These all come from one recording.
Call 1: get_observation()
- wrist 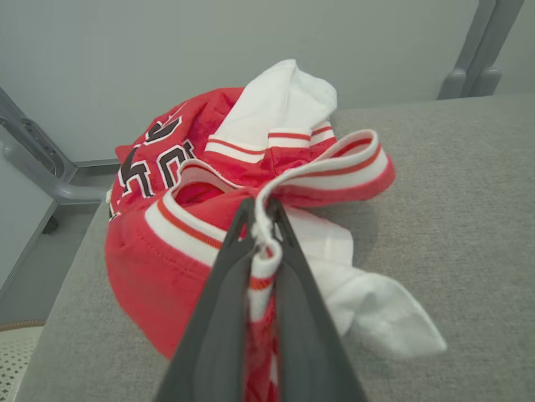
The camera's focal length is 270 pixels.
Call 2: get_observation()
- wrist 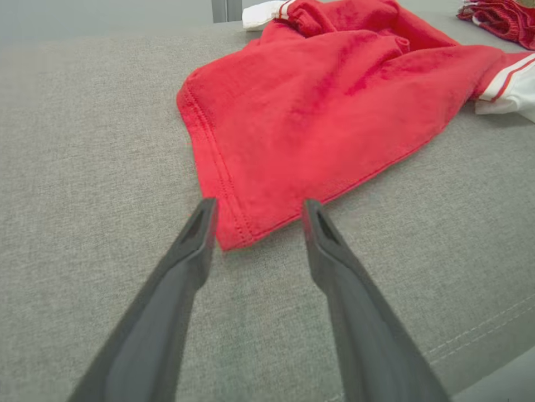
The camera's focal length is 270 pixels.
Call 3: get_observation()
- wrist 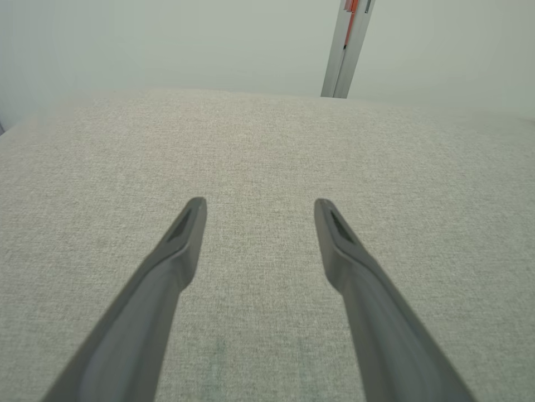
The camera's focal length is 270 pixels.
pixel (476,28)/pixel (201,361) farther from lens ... Pixel (476,28)
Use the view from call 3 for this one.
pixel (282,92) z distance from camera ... 74 cm
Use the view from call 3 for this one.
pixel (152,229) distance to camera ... 20 cm
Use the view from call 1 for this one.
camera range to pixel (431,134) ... 25 cm
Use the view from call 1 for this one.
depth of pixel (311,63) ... 52 cm
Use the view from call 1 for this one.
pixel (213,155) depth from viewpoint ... 21 cm
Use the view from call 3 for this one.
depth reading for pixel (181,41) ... 65 cm
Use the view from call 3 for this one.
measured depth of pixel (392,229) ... 23 cm
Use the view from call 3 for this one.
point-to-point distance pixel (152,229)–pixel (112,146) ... 14 cm
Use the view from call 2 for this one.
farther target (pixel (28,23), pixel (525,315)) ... Pixel (28,23)
